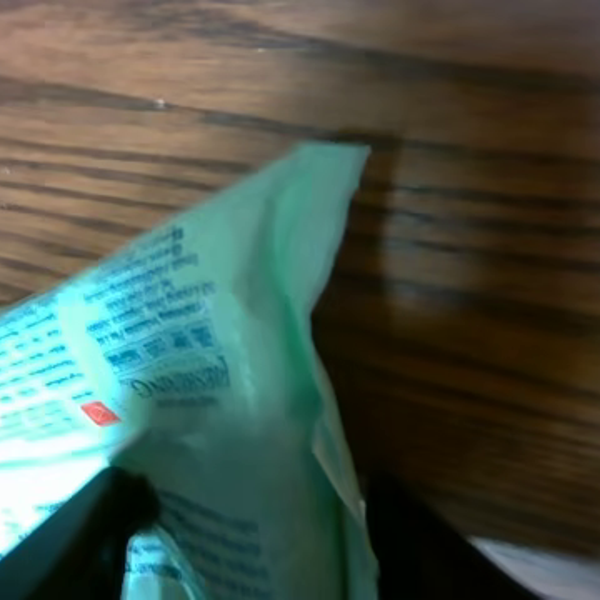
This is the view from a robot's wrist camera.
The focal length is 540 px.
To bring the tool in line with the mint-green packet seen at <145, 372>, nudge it left.
